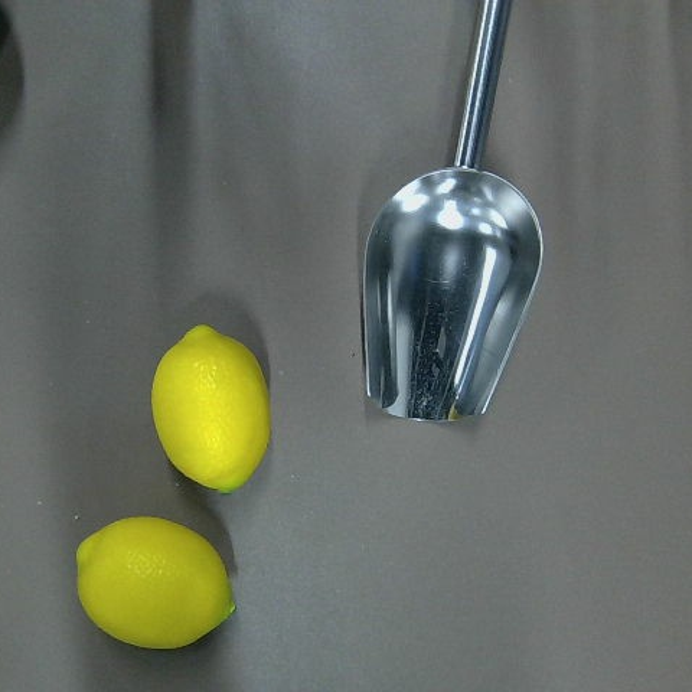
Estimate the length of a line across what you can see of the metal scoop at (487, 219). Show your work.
True span ≈ 8.1 cm
Endpoints: (399, 190), (539, 237)
Span in pixels = √((539 − 399)² + (237 − 190)²) = 148 px
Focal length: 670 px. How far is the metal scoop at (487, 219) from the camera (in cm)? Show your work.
Depth = focal length × true span / span in pixels = 670 × 8.1 / 148 = 36.7 cm
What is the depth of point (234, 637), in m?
0.412
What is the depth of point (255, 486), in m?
0.410
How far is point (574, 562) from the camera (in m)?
0.411
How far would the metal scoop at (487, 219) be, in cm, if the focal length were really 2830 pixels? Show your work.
Depth = focal length × true span / span in pixels = 2830 × 8.1 / 148 = 154.9 cm
